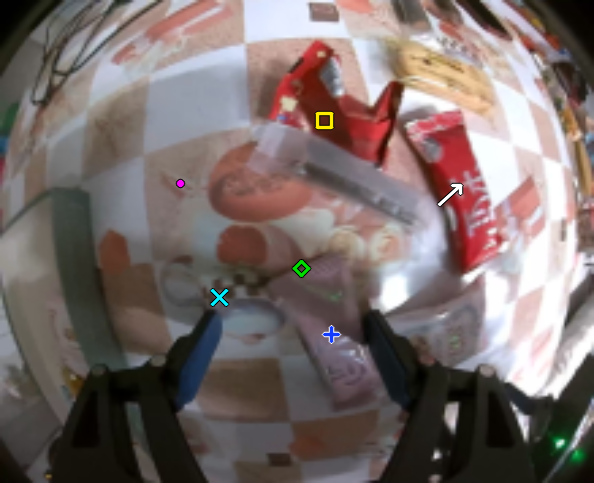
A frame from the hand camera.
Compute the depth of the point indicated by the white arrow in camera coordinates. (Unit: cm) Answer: 9.2 cm
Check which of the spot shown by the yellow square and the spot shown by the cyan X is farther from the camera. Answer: the spot shown by the cyan X
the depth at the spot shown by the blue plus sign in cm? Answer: 10.9 cm
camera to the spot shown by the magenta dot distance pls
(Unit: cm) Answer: 10.6 cm
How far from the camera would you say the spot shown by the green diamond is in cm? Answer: 11.2 cm
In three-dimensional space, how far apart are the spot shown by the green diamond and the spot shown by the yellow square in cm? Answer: 7.1 cm
